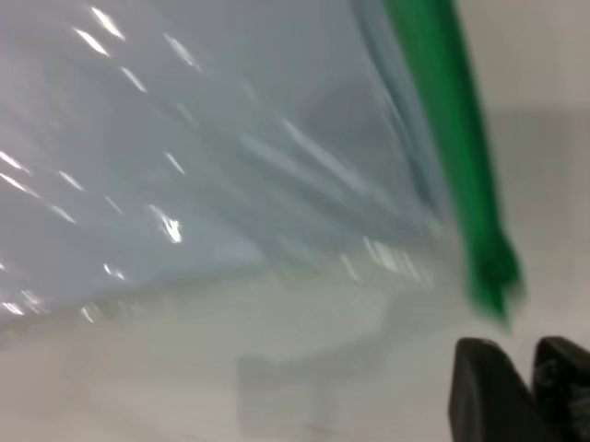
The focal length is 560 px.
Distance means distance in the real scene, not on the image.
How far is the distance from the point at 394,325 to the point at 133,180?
91 mm

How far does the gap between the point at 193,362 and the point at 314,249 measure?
5.2 centimetres

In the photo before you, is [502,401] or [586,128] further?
[586,128]

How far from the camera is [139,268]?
17.3cm

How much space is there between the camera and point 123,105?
16.6 centimetres

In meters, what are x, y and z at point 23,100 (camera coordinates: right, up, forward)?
(-0.079, 0.037, 0.167)

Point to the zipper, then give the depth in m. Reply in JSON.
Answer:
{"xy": [489, 277], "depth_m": 0.171}

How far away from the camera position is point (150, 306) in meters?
0.17

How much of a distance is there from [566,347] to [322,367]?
0.08 metres

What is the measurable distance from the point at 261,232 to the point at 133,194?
4.0 cm

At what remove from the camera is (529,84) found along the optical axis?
0.16 metres

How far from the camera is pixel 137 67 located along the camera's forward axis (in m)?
0.17

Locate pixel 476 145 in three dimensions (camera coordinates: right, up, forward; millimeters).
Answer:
(55, 24, 166)

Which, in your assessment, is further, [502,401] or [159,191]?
[159,191]

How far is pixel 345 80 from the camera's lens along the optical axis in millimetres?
164

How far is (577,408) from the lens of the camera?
107mm

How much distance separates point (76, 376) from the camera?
178mm

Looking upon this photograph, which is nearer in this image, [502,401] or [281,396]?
[502,401]
